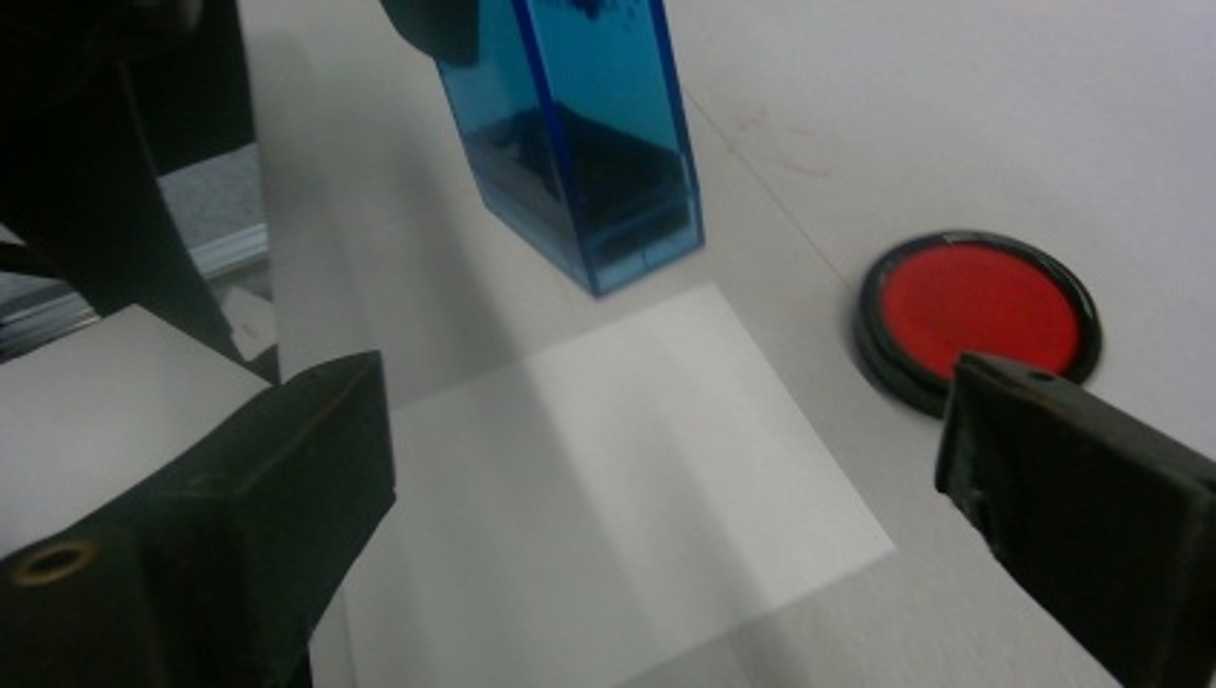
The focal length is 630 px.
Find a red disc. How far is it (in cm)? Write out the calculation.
Pixel: (973, 299)
Endpoints: (881, 314), (1070, 304)
Span in the image = √((1070 - 881)² + (314 - 304)²) = 189 px
Real span ≈ 5.6 cm
Distance from the camera = focal length · real span / span in the image = 630 · 5.6 / 189 = 18.7 cm
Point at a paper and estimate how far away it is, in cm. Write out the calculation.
Pixel: (632, 508)
Endpoints: (349, 610), (806, 426)
Span in the image = √((806 - 349)² + (610 - 426)²) = 493 px
Real span ≈ 14.5 cm
Distance from the camera = focal length · real span / span in the image = 630 · 14.5 / 493 = 18.5 cm
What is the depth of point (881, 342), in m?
0.191
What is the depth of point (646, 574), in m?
0.174
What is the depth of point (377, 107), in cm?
31.0
